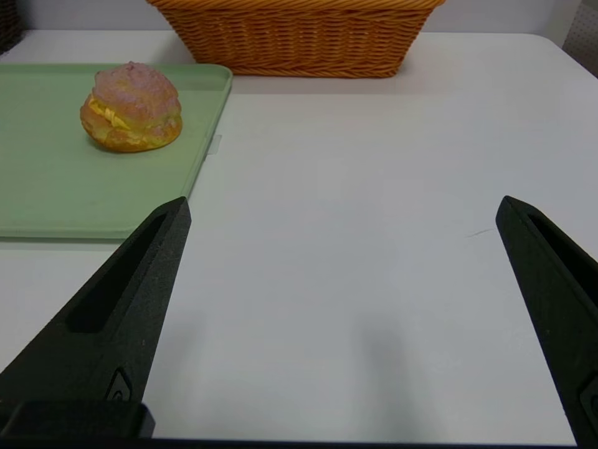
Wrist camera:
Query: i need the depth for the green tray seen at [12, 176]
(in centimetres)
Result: 31.2 centimetres.
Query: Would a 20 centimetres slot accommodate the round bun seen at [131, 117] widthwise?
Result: Yes.
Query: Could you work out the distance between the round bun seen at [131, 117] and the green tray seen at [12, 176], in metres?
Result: 0.103 metres.
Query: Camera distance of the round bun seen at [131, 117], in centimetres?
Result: 31.5 centimetres.
